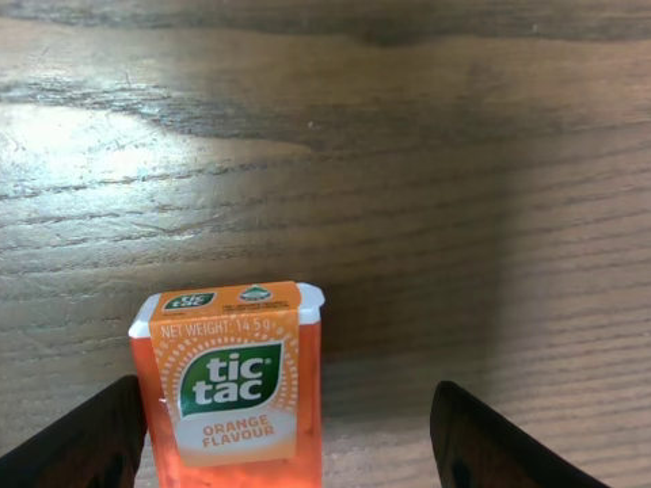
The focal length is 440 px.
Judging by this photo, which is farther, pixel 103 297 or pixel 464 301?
pixel 464 301

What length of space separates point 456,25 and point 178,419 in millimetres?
97

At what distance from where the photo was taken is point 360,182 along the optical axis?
98 millimetres

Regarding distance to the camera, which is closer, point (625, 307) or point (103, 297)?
point (103, 297)

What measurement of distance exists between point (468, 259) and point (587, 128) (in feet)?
0.130

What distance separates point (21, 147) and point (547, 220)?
117 mm

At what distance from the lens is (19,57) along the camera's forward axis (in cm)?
7.7

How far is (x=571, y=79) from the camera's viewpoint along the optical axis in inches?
4.03

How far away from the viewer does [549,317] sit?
4.67 inches

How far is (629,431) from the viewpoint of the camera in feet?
0.443

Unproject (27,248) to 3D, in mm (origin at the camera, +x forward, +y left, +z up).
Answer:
(86, 62, -1)

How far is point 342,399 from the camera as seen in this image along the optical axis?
0.112 m

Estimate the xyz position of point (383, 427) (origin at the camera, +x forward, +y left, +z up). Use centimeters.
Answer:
(11.7, -1.5, -4.8)

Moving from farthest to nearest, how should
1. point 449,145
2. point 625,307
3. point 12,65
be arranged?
point 625,307 > point 449,145 > point 12,65

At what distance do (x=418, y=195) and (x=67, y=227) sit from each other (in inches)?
3.01

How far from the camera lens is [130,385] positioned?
0.291 ft

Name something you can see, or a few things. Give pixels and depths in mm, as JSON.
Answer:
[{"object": "wooden table", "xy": [465, 204], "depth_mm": 105}, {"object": "orange candy box", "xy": [232, 395], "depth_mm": 83}]

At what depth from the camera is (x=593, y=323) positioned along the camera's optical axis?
0.122m
